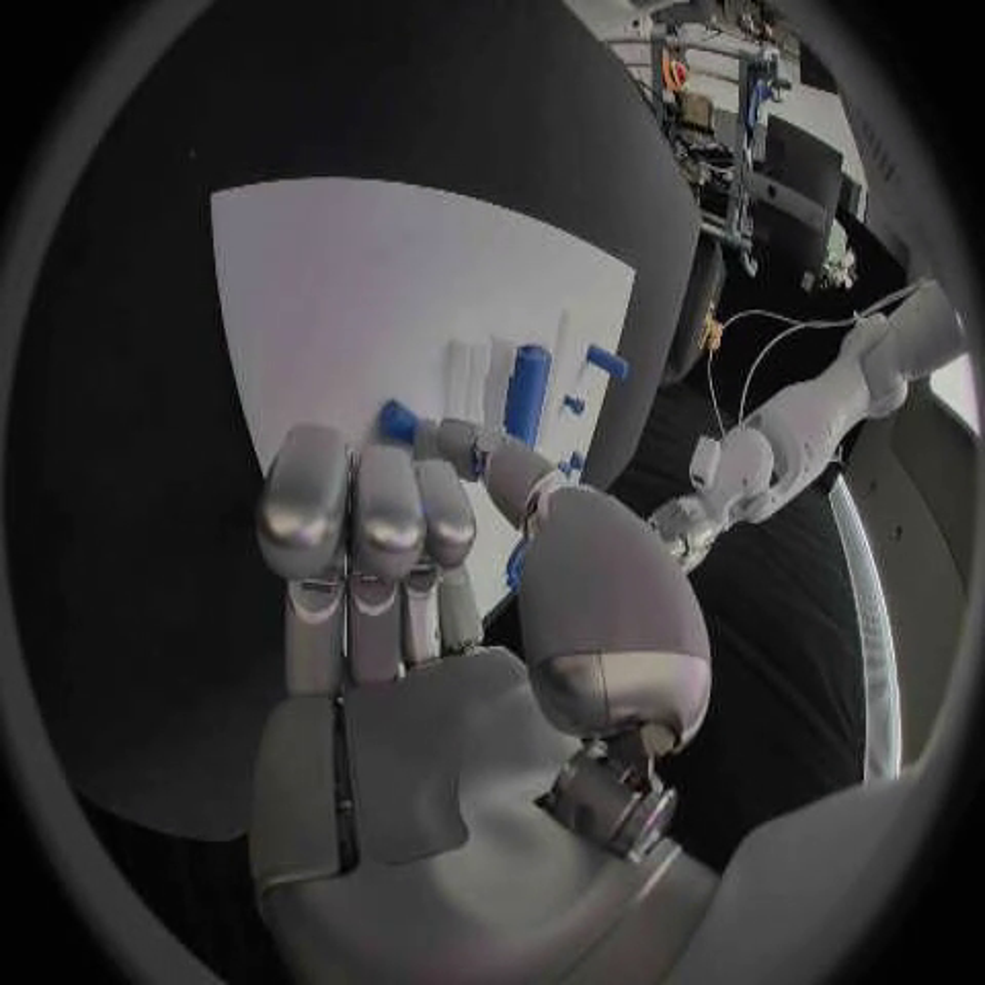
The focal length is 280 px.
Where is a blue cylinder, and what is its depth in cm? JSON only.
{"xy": [530, 392], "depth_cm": 17.1}
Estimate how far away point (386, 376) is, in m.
0.129
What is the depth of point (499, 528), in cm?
28.7
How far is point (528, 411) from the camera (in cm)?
17.9
